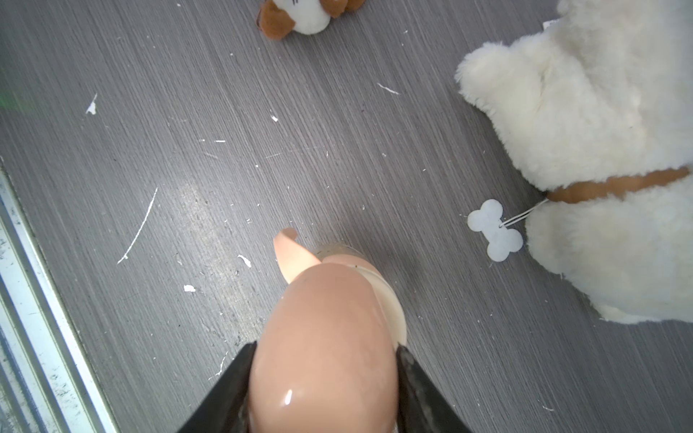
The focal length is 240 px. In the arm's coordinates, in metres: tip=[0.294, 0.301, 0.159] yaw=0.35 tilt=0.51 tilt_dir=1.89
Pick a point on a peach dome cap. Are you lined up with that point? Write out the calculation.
Peach dome cap: at (322, 319)
Spot straight below the gripper: (335, 356)
Error right in the picture ≈ -0.005 m
Error up in the picture ≈ 0.019 m
Picture right, in the arm's axes = (cos(yaw), sin(yaw)) = (cos(0.35), sin(0.35)) = (0.939, 0.343)
Picture up, in the arm's axes = (-sin(yaw), cos(yaw)) = (-0.343, 0.939)
Move = error right × picture right + error up × picture up = -0.005 × (0.939, 0.343) + 0.019 × (-0.343, 0.939) = (-0.011, 0.016) m
New position = tip + move = (0.294, 0.301) + (-0.011, 0.016) = (0.283, 0.317) m
Length of the move = √((-0.011)² + 0.016²) = 0.019 m
Lined up (within 0.02 m)? 0.019 < 0.02, so yes
